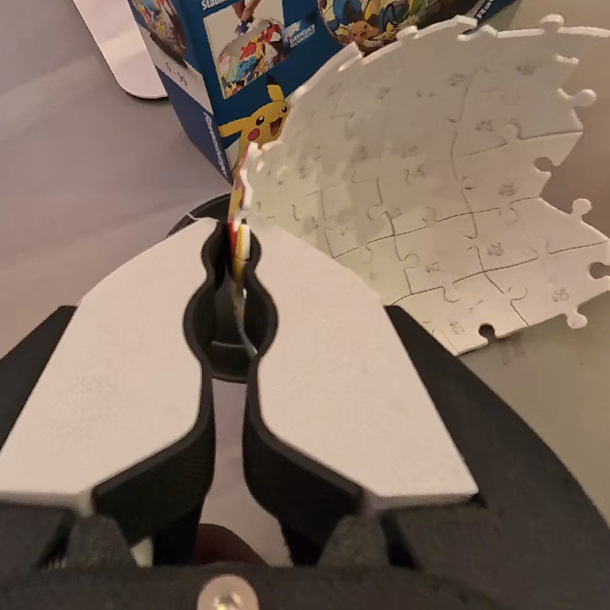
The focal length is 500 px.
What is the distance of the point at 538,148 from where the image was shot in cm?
17.5

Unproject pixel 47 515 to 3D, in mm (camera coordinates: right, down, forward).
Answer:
(-32, 26, 59)

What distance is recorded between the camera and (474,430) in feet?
0.253

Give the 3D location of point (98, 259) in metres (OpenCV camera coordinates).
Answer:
(-0.099, -0.022, 0.226)

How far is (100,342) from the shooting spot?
0.082m

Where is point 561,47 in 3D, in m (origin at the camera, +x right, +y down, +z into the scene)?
(0.071, -0.074, 0.149)

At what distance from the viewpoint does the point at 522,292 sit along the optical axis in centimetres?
19.4

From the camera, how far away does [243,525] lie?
18.2 cm

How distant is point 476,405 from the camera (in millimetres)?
81

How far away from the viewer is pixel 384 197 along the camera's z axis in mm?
182

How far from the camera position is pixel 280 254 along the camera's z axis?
10.8 cm

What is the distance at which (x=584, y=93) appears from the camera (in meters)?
0.163
